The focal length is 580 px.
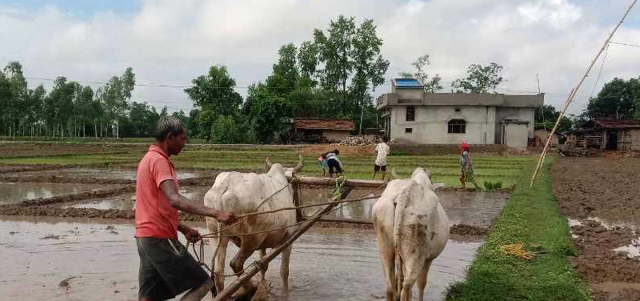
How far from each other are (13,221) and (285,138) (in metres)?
44.8

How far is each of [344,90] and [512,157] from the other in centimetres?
2844

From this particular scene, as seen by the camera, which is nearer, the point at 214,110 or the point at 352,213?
the point at 352,213

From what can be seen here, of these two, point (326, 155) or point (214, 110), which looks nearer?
point (326, 155)

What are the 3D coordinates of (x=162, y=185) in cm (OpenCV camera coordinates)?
(-131, 29, 475)

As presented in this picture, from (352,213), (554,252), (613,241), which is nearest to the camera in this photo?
(554,252)

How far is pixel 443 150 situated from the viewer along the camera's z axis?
4654 centimetres

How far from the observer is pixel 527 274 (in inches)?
335

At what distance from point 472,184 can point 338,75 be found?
1868 inches

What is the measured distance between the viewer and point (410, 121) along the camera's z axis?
2028 inches

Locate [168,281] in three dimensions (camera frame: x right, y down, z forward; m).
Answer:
(-1.32, 1.14, 4.94)

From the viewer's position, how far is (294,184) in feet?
27.8

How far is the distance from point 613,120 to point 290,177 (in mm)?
53800

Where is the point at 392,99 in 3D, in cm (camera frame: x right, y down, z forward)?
(609, -430, 5075)

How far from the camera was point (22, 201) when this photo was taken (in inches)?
634

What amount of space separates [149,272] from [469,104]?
4815 centimetres

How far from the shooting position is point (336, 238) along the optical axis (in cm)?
1169

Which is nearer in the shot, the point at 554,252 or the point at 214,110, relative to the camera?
the point at 554,252

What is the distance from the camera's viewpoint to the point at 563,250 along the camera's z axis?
10.2 meters

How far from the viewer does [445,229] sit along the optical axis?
7027 mm

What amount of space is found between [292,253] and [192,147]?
40.1 m

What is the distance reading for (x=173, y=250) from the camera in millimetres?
4937

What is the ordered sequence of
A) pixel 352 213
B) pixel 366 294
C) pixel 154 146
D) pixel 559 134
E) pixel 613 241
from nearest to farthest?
pixel 154 146 → pixel 366 294 → pixel 613 241 → pixel 352 213 → pixel 559 134
